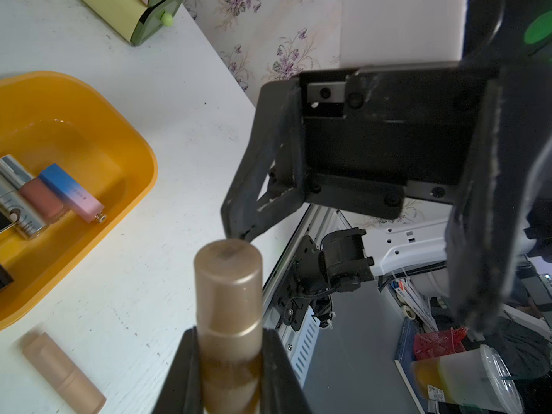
Check which of the surface at (107, 64) and the surface at (39, 364) is farther from the camera. Format: JSON
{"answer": "surface at (107, 64)"}
Is the surface at (92, 140) or the surface at (37, 336) the nearer one? Format: JSON
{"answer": "surface at (37, 336)"}
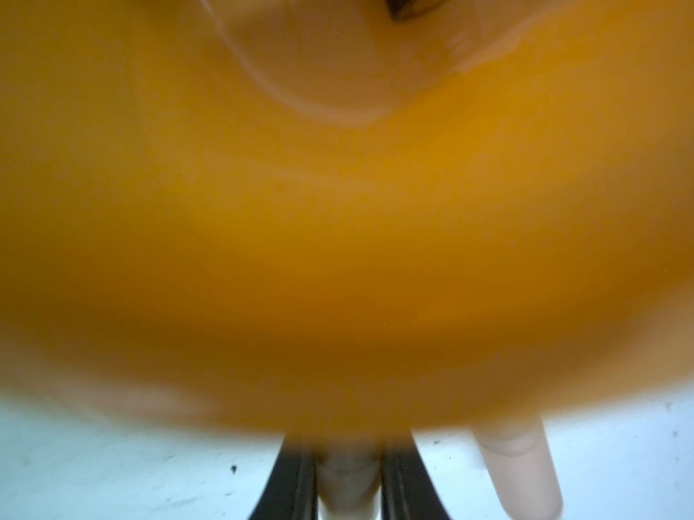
Check which of the surface at (125, 476) and the surface at (391, 446) is farther from the camera. Format: JSON
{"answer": "surface at (125, 476)"}
